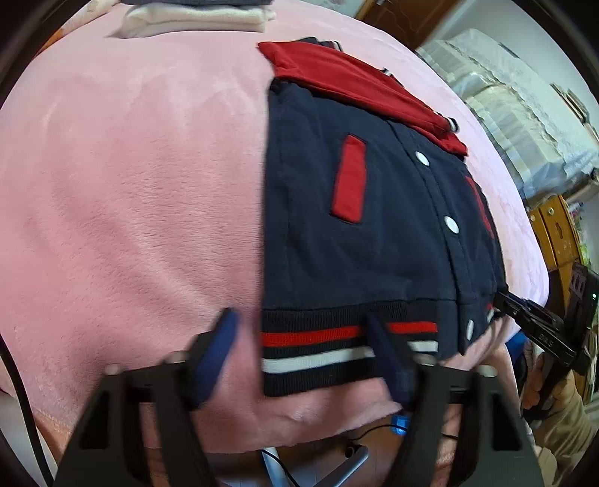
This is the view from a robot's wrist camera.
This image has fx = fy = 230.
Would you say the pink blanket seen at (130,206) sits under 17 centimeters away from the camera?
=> Yes.
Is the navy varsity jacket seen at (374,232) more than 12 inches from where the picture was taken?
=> No.
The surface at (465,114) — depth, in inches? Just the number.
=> 19.0
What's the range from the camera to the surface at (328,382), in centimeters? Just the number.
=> 9.8
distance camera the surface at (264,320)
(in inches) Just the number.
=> 3.8
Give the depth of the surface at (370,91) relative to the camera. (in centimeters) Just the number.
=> 21.7
